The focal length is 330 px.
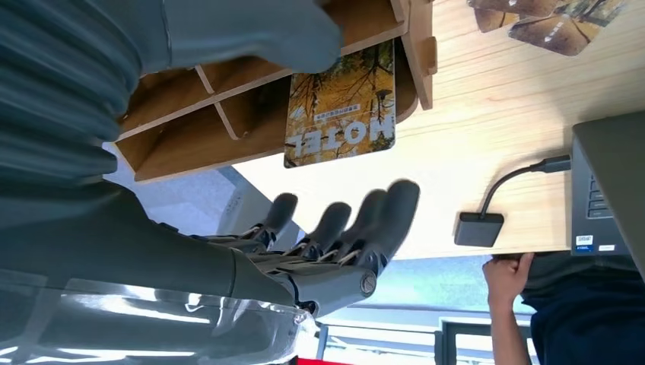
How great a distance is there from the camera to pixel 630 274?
1.868ft

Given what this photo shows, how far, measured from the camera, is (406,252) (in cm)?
53.4
